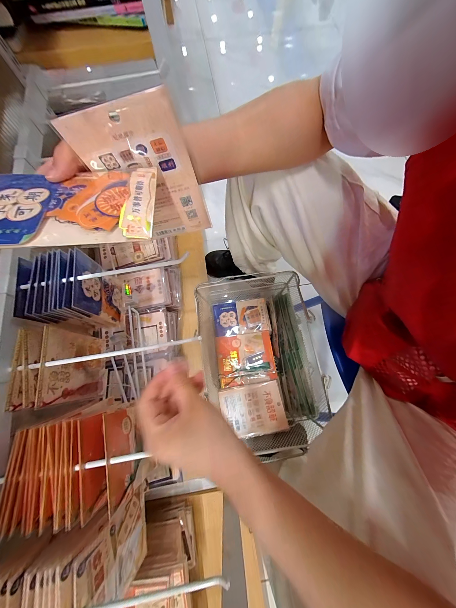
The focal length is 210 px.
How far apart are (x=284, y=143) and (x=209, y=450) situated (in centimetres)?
32.8

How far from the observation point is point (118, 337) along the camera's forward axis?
1.656ft

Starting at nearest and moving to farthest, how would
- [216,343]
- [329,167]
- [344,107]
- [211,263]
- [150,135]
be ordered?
[150,135]
[344,107]
[329,167]
[216,343]
[211,263]

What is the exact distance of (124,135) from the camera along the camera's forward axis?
0.549ft

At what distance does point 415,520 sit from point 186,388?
266 mm

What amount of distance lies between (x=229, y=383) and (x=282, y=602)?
0.305 metres

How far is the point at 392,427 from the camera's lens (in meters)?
0.281

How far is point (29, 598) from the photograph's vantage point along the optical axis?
0.202 m

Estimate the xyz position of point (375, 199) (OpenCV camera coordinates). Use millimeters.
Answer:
(225, -160, 317)

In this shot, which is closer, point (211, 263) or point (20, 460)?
point (20, 460)

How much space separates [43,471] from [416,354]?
1.523ft

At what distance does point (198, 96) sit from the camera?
48.04 inches

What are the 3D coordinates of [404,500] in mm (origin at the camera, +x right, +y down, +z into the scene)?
(190, 211, 223)

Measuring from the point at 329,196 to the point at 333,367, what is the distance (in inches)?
21.08

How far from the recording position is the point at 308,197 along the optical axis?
0.987 feet

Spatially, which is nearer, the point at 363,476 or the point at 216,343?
the point at 363,476

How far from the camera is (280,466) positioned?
0.423 m

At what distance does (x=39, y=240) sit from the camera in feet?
0.470

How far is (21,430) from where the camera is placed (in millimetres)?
237

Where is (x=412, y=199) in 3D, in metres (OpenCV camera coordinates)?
(0.175, -0.099, 0.197)

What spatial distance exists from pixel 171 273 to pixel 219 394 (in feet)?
1.195

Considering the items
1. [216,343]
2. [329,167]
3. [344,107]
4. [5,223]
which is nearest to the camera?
[5,223]

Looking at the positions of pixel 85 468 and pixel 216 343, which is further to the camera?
pixel 216 343
